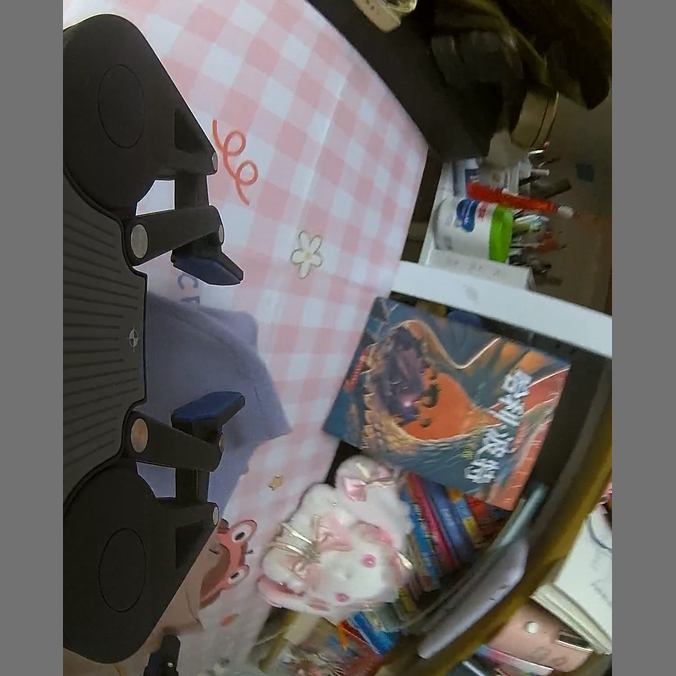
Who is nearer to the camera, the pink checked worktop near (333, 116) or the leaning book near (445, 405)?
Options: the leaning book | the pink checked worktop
the pink checked worktop
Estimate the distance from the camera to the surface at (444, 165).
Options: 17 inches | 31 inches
17 inches
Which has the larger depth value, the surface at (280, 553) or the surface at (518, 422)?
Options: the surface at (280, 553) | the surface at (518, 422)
the surface at (280, 553)
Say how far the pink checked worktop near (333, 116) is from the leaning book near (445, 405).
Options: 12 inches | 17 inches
12 inches
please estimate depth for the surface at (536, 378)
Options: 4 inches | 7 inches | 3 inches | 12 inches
12 inches
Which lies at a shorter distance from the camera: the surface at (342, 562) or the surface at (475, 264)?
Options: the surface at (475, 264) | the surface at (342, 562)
the surface at (342, 562)
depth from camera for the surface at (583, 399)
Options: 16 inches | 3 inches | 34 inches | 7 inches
16 inches
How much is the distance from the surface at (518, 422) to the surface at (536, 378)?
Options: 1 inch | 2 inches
2 inches
